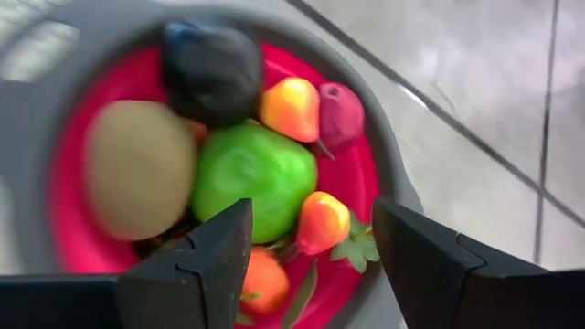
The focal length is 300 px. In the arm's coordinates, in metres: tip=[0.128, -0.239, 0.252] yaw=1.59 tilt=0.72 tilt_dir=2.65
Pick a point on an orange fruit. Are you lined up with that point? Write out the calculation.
Orange fruit: pixel (267, 284)
Going straight down, the gripper lands at: (269, 220)
Gap right in the picture ~ 0.003 m
Gap up in the picture ~ -0.033 m
Picture right, in the arm's axes = (cos(yaw), sin(yaw)) = (cos(1.59), sin(1.59)) = (-0.019, 1.000)
Picture up, in the arm's axes = (-sin(yaw), cos(yaw)) = (-1.000, -0.019)
Move = gap right * picture right + gap up * picture up = 0.003 * (-0.019, 1.000) + (-0.033) * (-1.000, -0.019) = (0.033, 0.004) m
Goal = tip + move = (0.128, -0.239) + (0.033, 0.004) = (0.161, -0.235) m
Distance to move = sqrt(0.033**2 + 0.004**2) = 0.033 m
Lined up (within 0.02 m)? 0.033 >= 0.02, so no
